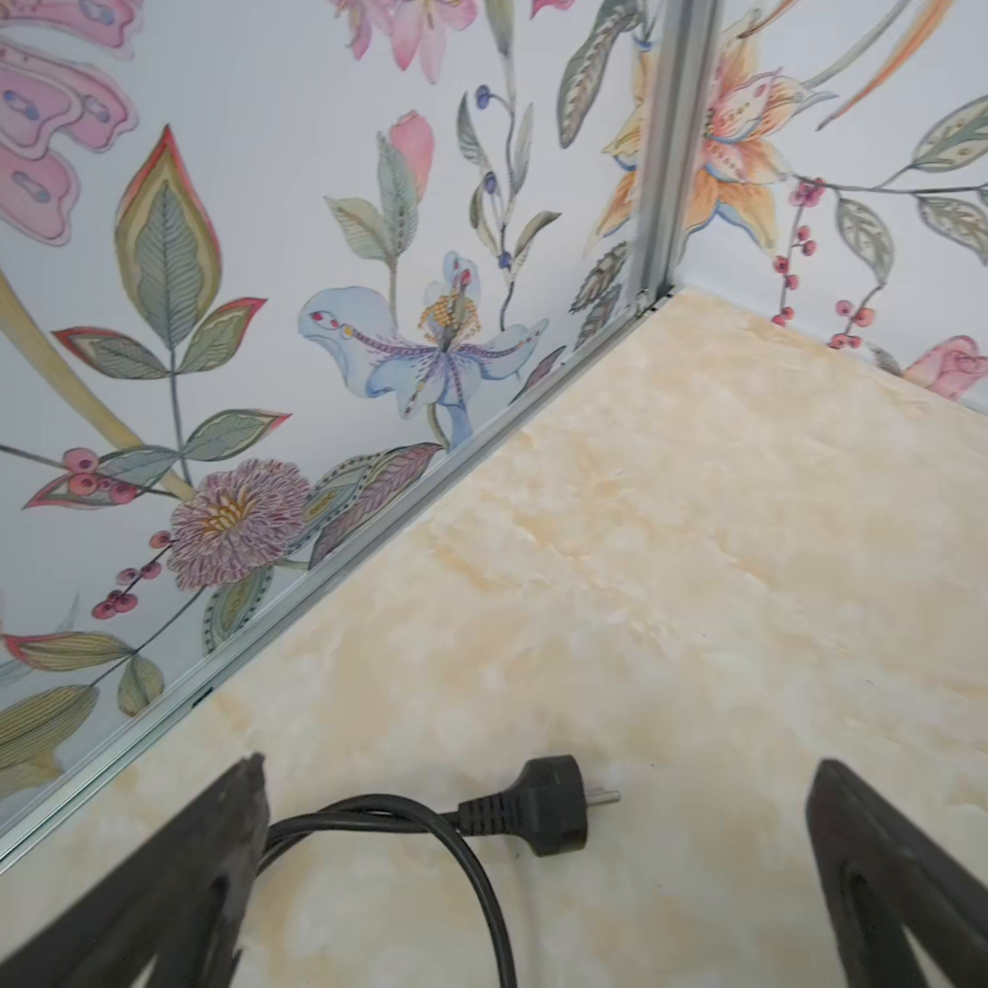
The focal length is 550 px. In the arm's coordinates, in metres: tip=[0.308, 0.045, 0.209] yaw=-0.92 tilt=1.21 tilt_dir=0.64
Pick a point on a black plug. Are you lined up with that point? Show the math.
Black plug: at (531, 811)
Spot straight below the gripper: (527, 929)
Offset right in the picture ~ 0.001 m
Offset up in the picture ~ 0.036 m
Picture right, in the arm's axes = (cos(yaw), sin(yaw)) = (cos(-0.92), sin(-0.92)) = (0.606, -0.796)
Picture up, in the arm's axes = (-sin(yaw), cos(yaw)) = (0.796, 0.606)
Move = offset right * picture right + offset up * picture up = 0.001 * (0.606, -0.796) + 0.036 * (0.796, 0.606) = (0.029, 0.021) m
New position = tip + move = (0.308, 0.045) + (0.029, 0.021) = (0.337, 0.066) m
Distance to move = sqrt(0.029**2 + 0.021**2) = 0.036 m
Lined up (within 0.02 m)? 0.036 >= 0.02, so no
